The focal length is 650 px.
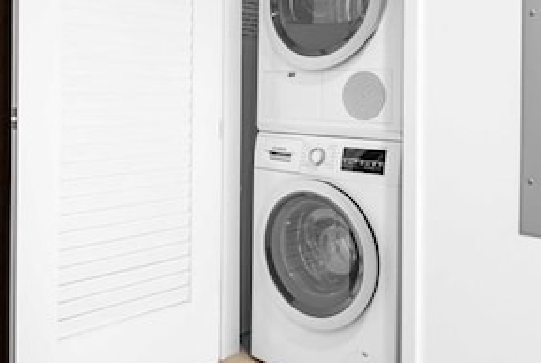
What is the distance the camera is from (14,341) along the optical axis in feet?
6.30

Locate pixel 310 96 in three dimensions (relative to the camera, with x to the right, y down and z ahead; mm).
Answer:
(143, -309, 2331)

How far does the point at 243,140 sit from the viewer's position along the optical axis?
9.18ft

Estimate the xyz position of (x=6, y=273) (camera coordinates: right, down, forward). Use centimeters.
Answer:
(-83, 28, 203)

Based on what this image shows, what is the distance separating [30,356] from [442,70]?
1.45m

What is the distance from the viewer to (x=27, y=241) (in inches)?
74.5

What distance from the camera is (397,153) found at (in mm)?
2114

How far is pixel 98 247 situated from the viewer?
209 cm

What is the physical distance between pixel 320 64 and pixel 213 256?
32.5 inches

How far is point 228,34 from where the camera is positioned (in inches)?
97.7

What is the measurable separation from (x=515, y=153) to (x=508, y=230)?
0.20 metres

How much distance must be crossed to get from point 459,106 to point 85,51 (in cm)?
112

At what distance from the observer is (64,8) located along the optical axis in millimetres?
1885

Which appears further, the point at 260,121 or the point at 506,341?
the point at 260,121

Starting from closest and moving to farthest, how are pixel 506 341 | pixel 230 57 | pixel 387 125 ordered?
pixel 506 341 → pixel 387 125 → pixel 230 57

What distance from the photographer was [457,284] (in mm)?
1883

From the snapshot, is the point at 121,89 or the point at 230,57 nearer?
the point at 121,89

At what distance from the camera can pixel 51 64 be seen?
73.6 inches

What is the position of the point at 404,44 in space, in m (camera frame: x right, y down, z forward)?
(0.40, -0.41, 1.91)

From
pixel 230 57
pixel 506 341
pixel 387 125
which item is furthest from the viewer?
pixel 230 57

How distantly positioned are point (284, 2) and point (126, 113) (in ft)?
2.37

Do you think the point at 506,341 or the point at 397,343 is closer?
the point at 506,341

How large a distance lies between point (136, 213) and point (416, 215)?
90 centimetres
